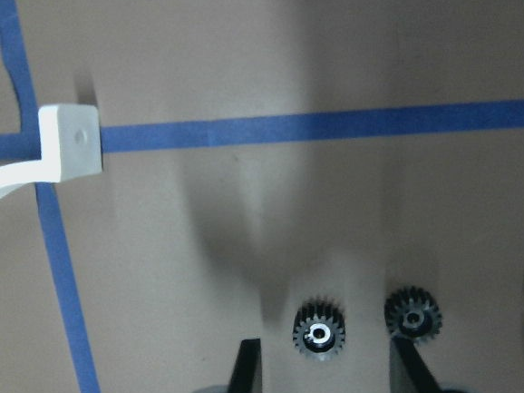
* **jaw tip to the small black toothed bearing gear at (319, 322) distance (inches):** 1.0
